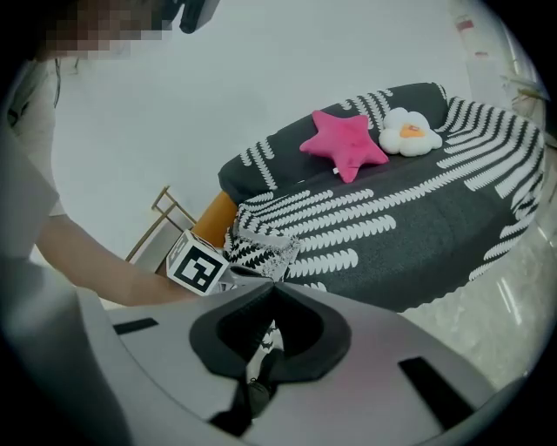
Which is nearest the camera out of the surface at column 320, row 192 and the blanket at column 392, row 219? blanket at column 392, row 219
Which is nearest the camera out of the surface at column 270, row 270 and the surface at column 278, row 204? surface at column 270, row 270
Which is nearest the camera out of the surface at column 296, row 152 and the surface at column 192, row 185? surface at column 296, row 152
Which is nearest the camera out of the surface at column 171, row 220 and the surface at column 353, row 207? surface at column 353, row 207
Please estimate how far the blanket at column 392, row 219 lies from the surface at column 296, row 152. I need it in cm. 52.0
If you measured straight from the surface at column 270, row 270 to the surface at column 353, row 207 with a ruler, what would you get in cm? 31.1
